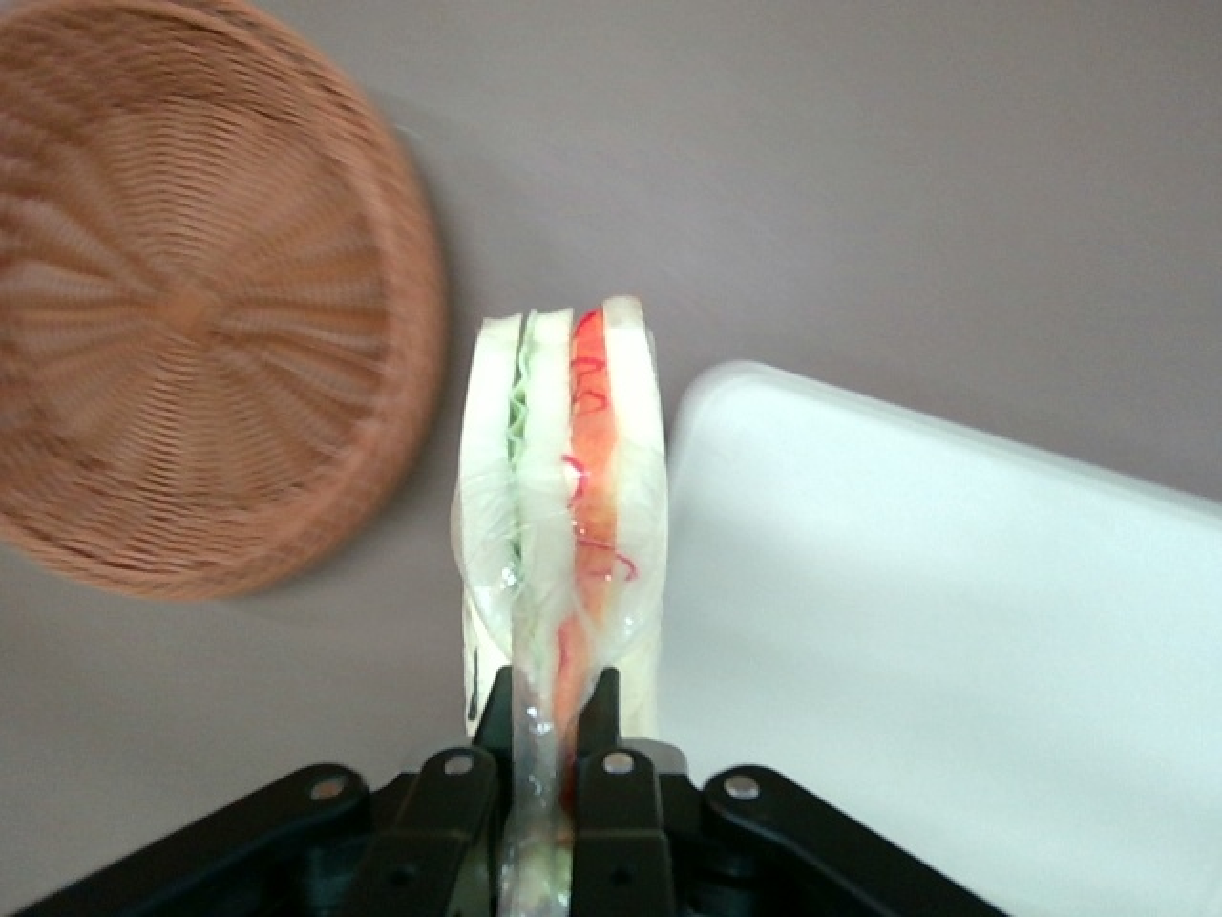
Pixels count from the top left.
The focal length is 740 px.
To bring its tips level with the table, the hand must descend 0.246 meters.
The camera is 0.399 meters above the table.
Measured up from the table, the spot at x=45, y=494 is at 0.032 meters.
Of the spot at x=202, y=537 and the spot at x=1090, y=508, the spot at x=1090, y=508 is lower.
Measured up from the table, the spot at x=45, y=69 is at 0.036 meters.
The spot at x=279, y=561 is 0.054 meters above the table.
